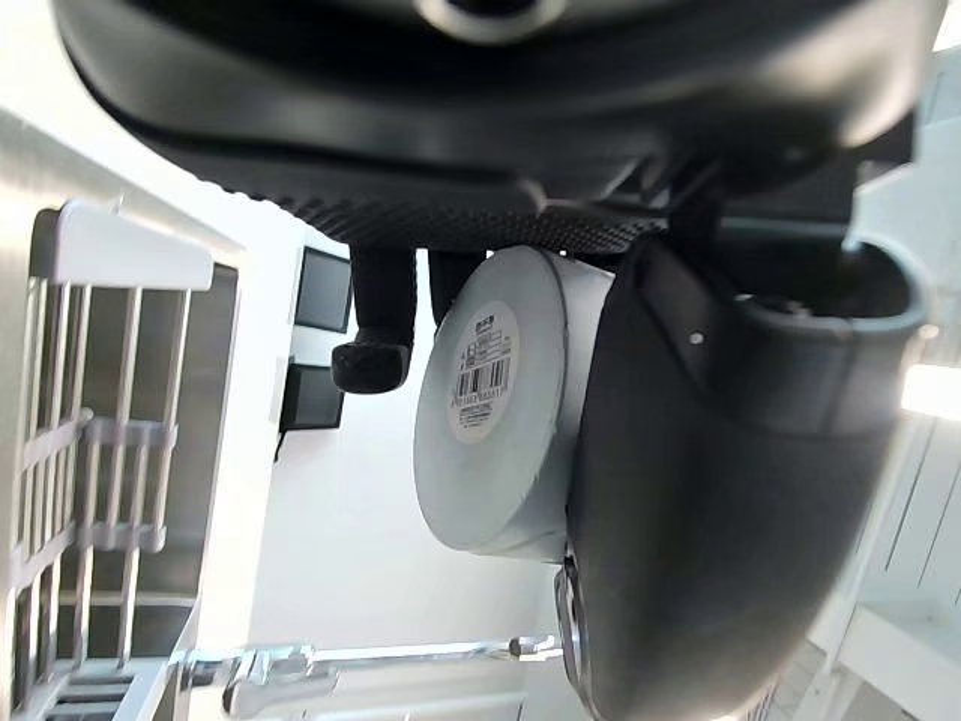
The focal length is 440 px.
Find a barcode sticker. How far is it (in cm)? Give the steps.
Pixel: (485, 364)
Opposite edges: (474, 442), (494, 302)
Span in pixels = √((494 − 474)² + (442 − 302)²) = 141 px
Actual span ≈ 3.0 cm
Distance from the camera = focal length × actual span / span in pixels = 440 × 3.0 / 141 = 9.4 cm
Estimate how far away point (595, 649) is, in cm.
6.4
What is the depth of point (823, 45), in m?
0.038
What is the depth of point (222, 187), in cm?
6.1
